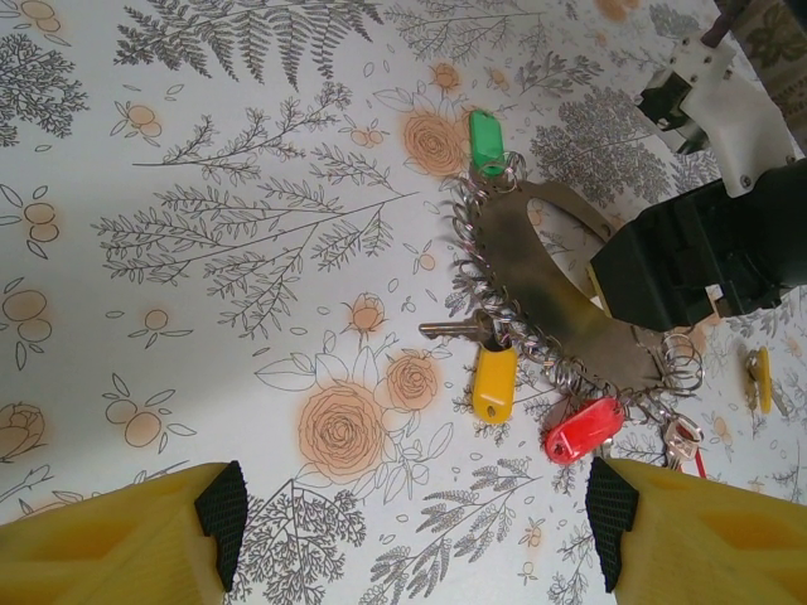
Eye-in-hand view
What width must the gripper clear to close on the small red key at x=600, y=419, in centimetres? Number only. 2.0
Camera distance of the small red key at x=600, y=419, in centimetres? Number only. 26.4
